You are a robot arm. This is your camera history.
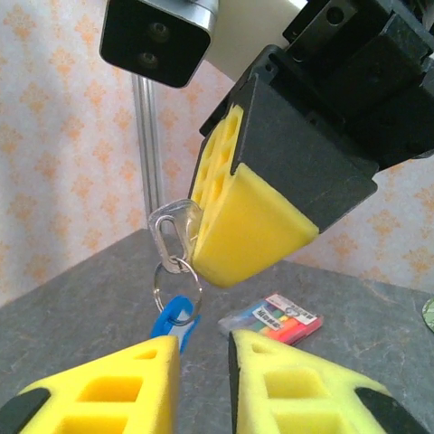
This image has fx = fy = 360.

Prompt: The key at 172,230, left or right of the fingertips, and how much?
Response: 12mm to the left

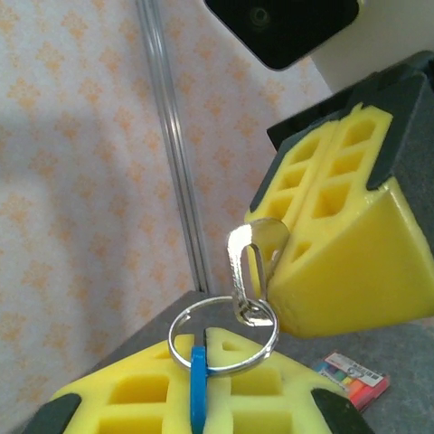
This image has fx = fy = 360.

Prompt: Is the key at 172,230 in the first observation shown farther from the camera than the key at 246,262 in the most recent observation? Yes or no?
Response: yes

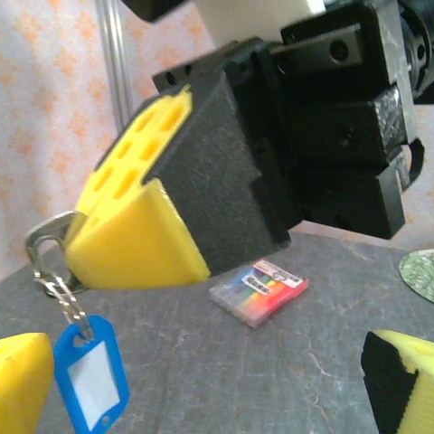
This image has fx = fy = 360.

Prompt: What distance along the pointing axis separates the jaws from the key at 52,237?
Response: about 21mm

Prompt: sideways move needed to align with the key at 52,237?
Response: 45mm to the left

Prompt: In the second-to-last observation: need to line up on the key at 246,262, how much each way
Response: 10mm to the right and 25mm up

